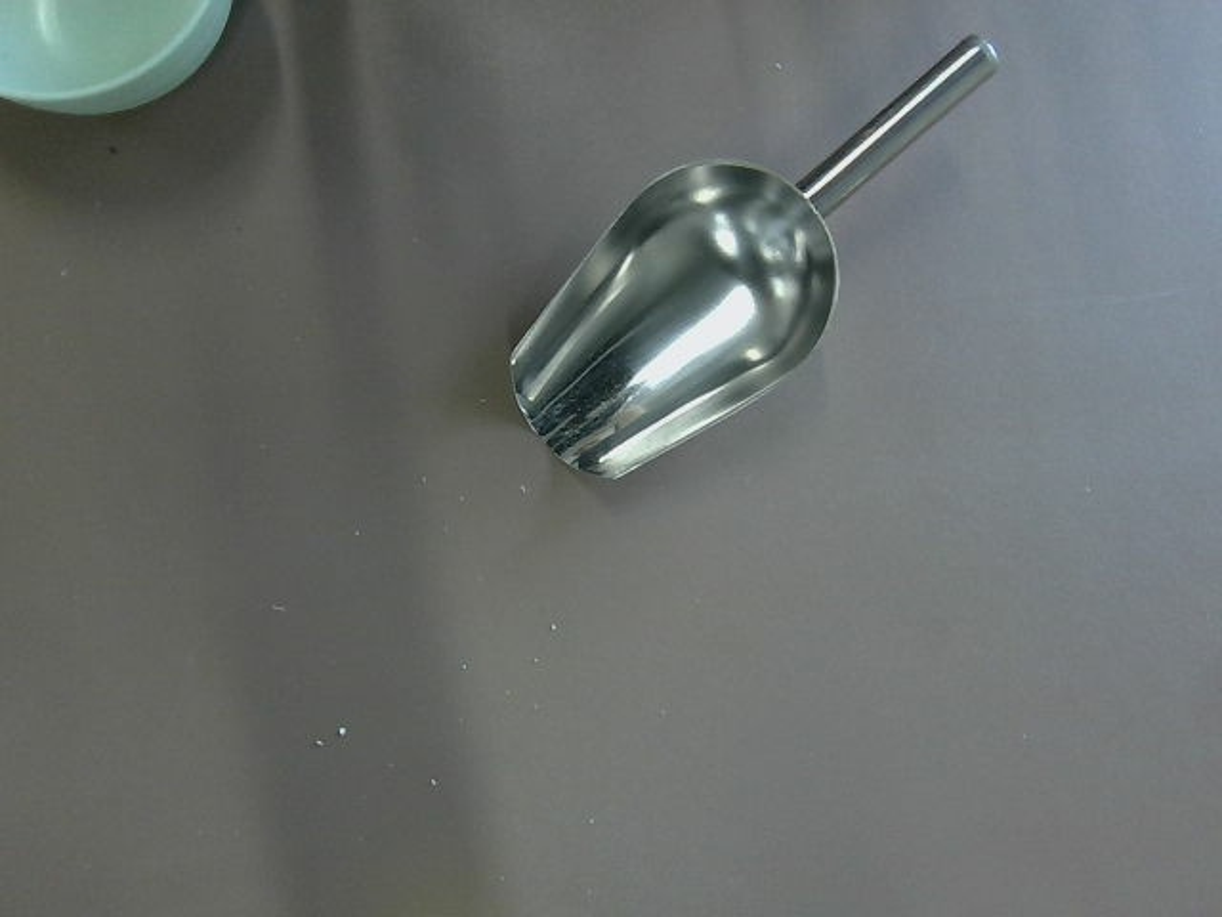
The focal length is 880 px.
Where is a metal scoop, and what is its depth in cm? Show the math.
Pixel: (701, 297)
Edge pixels: (691, 166), (831, 307)
Size in pixels = sqrt((831 - 691)^2 + (307 - 166)^2) = 199 px
Real size: about 8.2 cm
Depth = focal length * real size / size in pixels = 880 * 8.2 / 199 = 36.3 cm
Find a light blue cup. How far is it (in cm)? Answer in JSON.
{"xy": [73, 56], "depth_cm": 38.0}
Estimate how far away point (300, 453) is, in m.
0.390
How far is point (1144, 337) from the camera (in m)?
0.410
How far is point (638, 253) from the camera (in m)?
0.369
